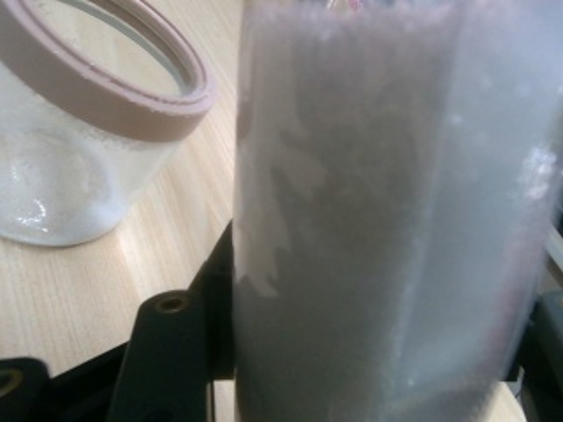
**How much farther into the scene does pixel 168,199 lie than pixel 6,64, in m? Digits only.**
0.115

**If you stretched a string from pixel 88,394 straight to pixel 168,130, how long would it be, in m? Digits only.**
0.099

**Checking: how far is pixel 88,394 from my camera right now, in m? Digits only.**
0.066

